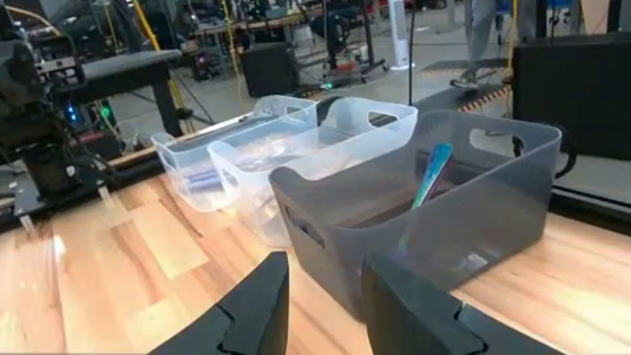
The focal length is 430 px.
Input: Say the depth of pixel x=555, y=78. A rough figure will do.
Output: Looks like 211cm.
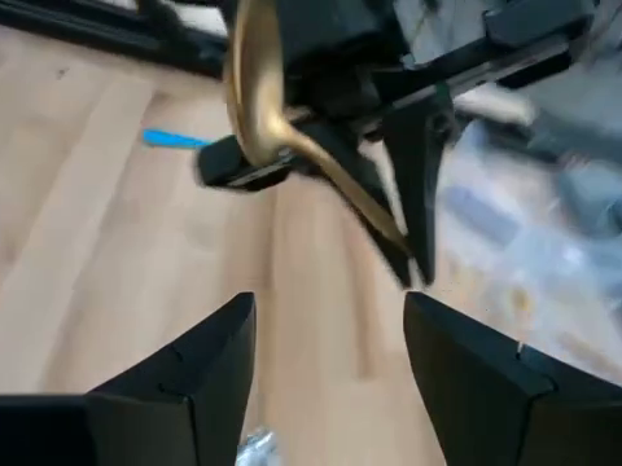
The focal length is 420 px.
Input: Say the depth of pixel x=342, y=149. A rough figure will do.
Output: Looks like 19cm.
